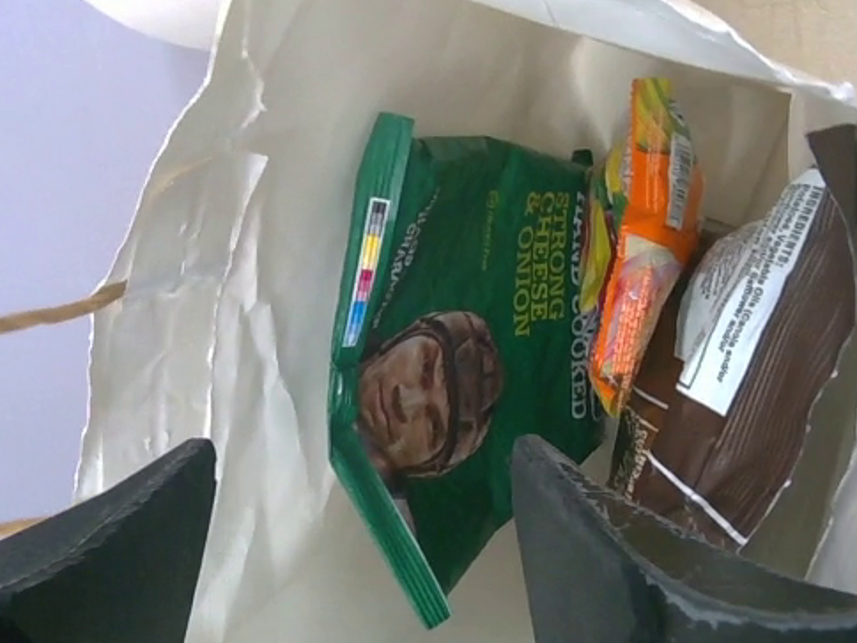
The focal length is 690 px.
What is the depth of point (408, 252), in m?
0.28
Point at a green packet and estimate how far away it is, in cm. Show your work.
Pixel: (464, 333)
Opposite edges: (452, 587), (484, 138)
Size in pixels = √((484 − 452)² + (587 − 138)²) = 450 px
True size ≈ 19.7 cm
Depth = focal length × true size / size in pixels = 690 × 19.7 / 450 = 30.2 cm
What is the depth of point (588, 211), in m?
0.37
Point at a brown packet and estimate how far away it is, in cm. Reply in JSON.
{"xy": [767, 310], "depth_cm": 17.3}
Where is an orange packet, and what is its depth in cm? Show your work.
Pixel: (648, 186)
Opposite edges: (623, 405), (661, 78)
Size in pixels = √((661 − 623)² + (405 − 78)²) = 329 px
True size ≈ 13.9 cm
Depth = focal length × true size / size in pixels = 690 × 13.9 / 329 = 29.2 cm
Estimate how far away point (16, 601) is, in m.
0.07
